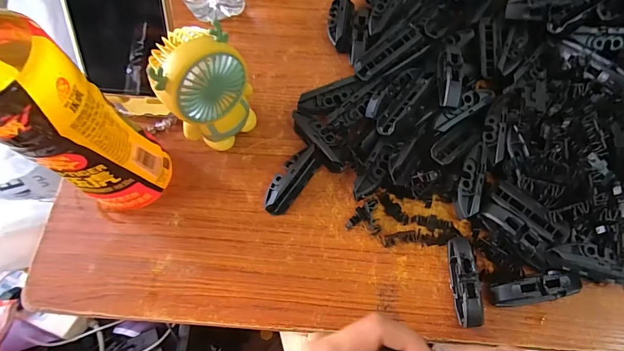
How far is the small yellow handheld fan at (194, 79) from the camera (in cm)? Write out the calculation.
Edge pixels: (163, 38), (234, 144)
Real size ≈ 10.5 cm
Size in the image = √((234 - 163)² + (144 - 38)²) = 128 px
Focal length ≈ 370 px
Depth = focal length · real size / size in the image = 370 · 10.5 / 128 = 30.4 cm
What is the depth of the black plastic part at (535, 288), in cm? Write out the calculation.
Edge pixels: (489, 301), (580, 279)
Real size ≈ 7.6 cm
Size in the image = √((580 - 489)² + (301 - 279)²) = 94 px
Depth = focal length · real size / size in the image = 370 · 7.6 / 94 = 29.9 cm
